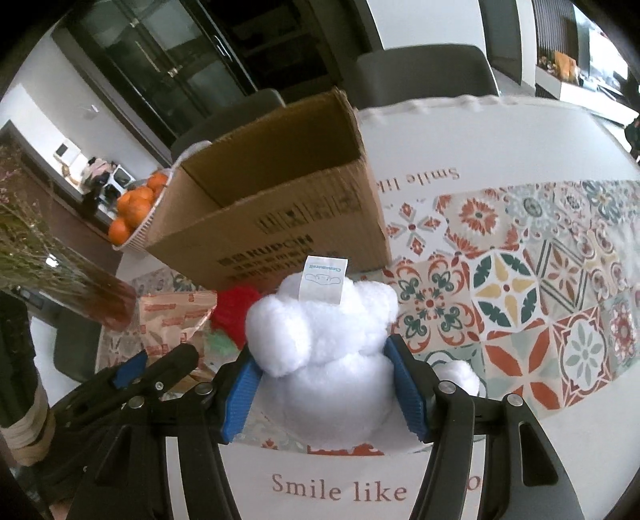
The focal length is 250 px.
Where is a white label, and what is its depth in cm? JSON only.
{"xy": [323, 275], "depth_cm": 10.5}
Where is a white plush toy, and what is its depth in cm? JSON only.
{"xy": [327, 380], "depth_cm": 9.3}
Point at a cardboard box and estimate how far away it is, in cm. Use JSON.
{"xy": [285, 188], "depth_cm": 15.9}
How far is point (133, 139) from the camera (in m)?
1.096
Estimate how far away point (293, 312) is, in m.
0.097
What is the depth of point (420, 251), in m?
0.267
